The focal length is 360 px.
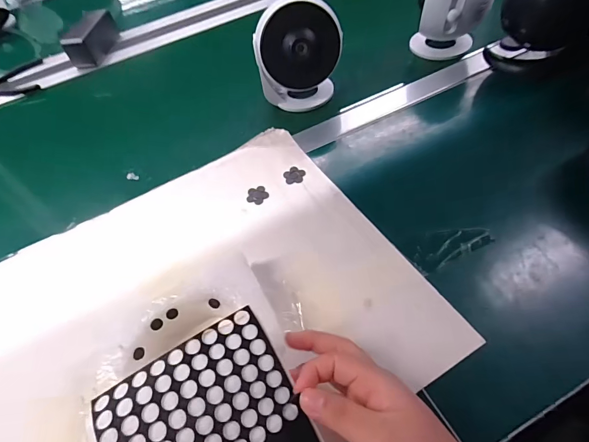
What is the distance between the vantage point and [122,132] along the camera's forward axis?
1.140 meters

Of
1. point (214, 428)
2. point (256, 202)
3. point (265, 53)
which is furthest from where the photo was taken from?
point (265, 53)

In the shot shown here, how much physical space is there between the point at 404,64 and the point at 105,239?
0.520 metres

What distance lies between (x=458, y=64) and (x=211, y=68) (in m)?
0.856

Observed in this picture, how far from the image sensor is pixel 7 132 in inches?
36.19

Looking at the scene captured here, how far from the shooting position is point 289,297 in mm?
341

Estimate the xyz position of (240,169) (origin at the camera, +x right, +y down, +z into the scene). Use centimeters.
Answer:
(-6.8, -6.5, 45.5)

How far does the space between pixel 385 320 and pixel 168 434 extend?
194 millimetres

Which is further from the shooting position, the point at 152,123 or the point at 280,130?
the point at 152,123

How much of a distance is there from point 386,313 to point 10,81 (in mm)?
823

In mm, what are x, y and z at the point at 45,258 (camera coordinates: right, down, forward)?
(-294, 44, 418)

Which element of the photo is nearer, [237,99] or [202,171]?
[202,171]

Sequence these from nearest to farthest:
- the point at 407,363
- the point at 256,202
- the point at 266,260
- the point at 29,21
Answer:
the point at 407,363 → the point at 266,260 → the point at 256,202 → the point at 29,21

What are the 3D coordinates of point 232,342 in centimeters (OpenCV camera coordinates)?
(-4.2, 8.2, 24.3)

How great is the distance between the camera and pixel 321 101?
53.9cm

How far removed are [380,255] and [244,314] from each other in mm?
166

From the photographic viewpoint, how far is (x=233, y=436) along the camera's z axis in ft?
0.723

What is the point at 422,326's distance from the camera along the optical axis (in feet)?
1.033

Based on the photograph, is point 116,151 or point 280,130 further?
point 116,151

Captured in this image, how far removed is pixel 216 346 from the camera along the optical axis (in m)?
0.241

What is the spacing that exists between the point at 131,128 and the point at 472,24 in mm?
1003

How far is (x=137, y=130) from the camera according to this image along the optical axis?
3.810 feet

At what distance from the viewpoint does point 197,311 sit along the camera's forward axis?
0.316 m
